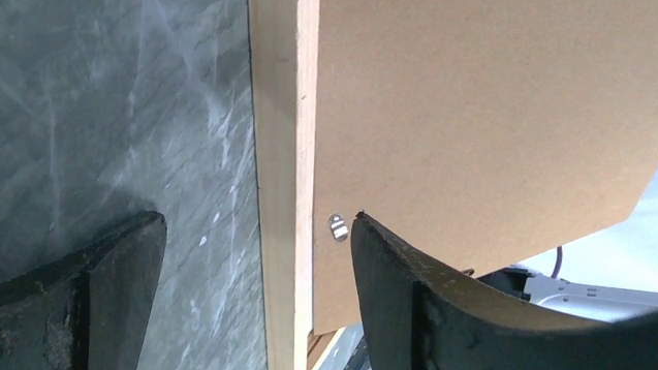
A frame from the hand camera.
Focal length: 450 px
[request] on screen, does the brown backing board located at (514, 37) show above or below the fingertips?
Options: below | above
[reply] above
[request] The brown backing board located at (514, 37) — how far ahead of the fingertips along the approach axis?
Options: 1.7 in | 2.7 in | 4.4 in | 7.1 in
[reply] 4.4 in
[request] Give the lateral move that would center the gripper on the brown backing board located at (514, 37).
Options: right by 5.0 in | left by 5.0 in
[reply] right by 5.0 in
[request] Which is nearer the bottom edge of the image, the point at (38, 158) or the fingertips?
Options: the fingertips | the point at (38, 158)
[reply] the fingertips
